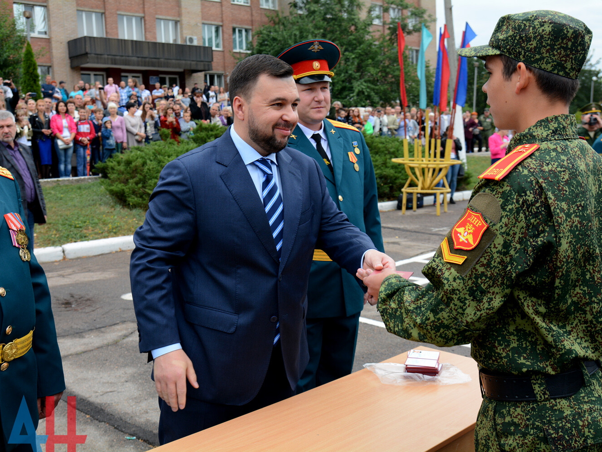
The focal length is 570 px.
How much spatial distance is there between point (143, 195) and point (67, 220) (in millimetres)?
1642

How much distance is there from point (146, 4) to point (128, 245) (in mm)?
28165

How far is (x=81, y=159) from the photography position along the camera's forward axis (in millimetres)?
14279

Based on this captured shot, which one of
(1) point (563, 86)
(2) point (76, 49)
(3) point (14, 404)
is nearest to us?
(1) point (563, 86)

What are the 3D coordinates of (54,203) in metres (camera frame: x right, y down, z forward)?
(-4.77, -0.43, 11.09)

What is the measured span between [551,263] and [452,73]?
1800 cm

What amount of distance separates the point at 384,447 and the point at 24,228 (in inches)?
65.4

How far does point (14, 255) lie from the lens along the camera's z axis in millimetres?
2207

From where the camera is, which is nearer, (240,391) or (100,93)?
(240,391)

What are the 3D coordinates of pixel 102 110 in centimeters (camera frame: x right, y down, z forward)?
(-521, -303, 1500)

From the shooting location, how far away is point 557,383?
166 cm

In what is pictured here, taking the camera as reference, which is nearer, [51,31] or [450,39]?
[450,39]

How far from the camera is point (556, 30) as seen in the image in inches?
65.2

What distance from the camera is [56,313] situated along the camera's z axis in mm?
5900

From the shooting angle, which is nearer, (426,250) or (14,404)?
(14,404)

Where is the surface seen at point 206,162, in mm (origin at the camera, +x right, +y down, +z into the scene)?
(-395, -264, 2377)

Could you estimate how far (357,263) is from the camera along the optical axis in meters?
2.67

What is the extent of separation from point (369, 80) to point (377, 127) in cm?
1185

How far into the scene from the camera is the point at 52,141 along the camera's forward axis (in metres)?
13.6

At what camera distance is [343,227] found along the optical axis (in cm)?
276

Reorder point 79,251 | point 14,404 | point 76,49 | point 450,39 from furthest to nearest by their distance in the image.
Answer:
1. point 76,49
2. point 450,39
3. point 79,251
4. point 14,404

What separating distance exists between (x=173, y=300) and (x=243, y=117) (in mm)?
839

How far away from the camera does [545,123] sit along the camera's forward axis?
1724 millimetres
